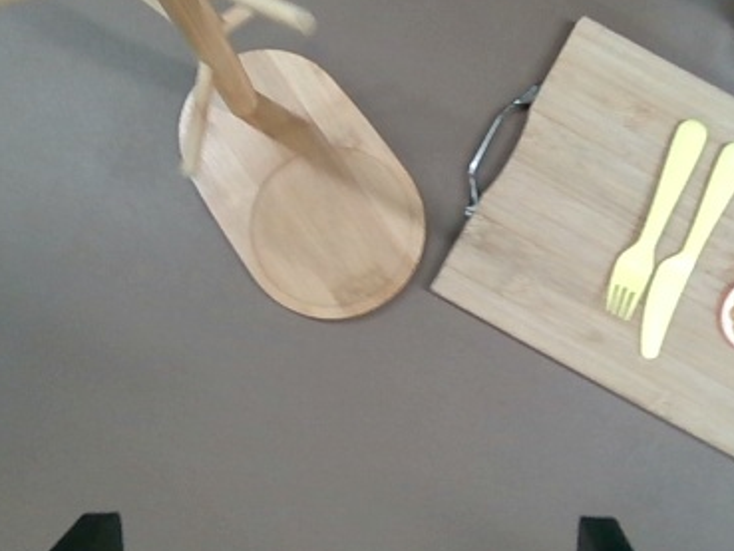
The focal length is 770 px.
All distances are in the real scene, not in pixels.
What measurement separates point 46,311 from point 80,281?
0.03 m

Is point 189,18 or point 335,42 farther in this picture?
point 335,42

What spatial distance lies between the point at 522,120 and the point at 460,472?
26.7cm

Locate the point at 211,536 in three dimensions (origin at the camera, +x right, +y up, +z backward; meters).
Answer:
(-0.112, -0.188, -0.561)

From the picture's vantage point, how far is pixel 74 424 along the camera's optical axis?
572 millimetres

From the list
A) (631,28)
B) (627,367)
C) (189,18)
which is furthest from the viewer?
(631,28)

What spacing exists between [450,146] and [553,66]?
0.10 metres

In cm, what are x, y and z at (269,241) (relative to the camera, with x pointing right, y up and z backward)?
(-7.1, 2.5, -57.2)

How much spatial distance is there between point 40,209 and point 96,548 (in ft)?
1.65

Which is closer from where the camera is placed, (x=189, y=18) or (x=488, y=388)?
(x=189, y=18)

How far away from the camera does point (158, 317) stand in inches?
22.77

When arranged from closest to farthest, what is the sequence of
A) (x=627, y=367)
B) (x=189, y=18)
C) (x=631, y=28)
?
(x=189, y=18), (x=627, y=367), (x=631, y=28)

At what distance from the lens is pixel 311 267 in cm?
57.0

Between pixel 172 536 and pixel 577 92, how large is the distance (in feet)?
1.45

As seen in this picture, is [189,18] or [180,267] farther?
[180,267]

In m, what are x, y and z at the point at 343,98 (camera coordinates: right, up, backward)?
(-0.018, 0.133, -0.579)

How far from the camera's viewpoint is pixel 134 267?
0.58 m

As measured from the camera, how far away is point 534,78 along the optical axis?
1.923 feet

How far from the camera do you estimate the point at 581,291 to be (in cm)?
55.4

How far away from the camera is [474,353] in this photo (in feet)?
1.86

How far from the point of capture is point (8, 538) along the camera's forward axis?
565mm

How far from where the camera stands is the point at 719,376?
0.55 metres
